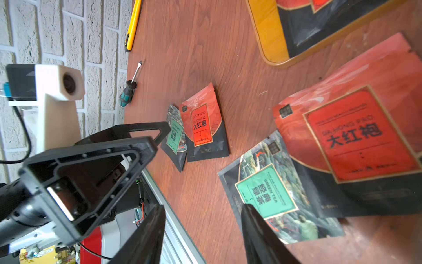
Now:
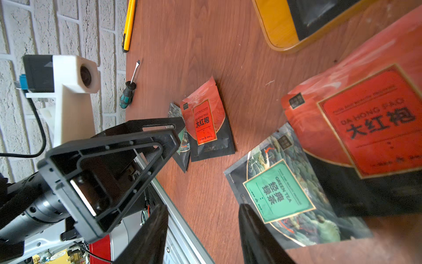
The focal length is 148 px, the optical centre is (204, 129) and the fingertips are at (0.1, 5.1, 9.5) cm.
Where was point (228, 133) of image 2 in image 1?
[223, 137]
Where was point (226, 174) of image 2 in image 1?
[220, 175]
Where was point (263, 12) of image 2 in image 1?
[260, 29]
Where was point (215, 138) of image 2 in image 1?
[211, 140]
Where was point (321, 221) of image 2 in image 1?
[302, 221]
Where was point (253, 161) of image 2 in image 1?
[245, 164]
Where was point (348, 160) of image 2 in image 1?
[327, 166]
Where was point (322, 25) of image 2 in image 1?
[309, 46]
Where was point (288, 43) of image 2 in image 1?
[280, 59]
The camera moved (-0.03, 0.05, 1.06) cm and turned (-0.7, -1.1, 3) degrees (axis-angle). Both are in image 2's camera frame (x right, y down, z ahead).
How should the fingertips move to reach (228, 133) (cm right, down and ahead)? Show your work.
Same point in image 1: (223, 137)
Lens distortion: small
Without the rotation = (223, 137) rotated by (0.7, 1.1, -3) degrees = (226, 134)
Parallax in x = 226 − 228 = -2 px, too small to triangulate
Estimated depth ≈ 17.0 cm
Right of the camera = (x − centre x) × depth ÷ focal length = (228 − 204) × 17.0 ÷ 148 = 2.8 cm
Down from the camera = (y − centre y) × depth ÷ focal length = (133 − 129) × 17.0 ÷ 148 = 0.5 cm
From the fingertips = (right, down, depth) − fingertips = (2.8, 0.5, 17.0) − (0.1, 5.1, 9.5) = (2.7, -4.6, 7.5) cm
Between the fingers? no
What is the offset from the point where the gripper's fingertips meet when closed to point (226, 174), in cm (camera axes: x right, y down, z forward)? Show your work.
Same point in image 1: (220, 175)
Lens distortion: small
Without the rotation = (220, 175) rotated by (0.7, 1.1, -3) degrees = (225, 172)
Parallax in y = 172 − 174 = -2 px, too small to triangulate
Estimated depth ≈ 17.5 cm
Right of the camera ≈ 2.7 cm
Down from the camera ≈ 4.9 cm
From the fingertips = (right, down, depth) − fingertips = (2.7, 4.9, 17.5) − (0.1, 5.1, 9.5) = (2.6, -0.2, 8.0) cm
Between the fingers? no
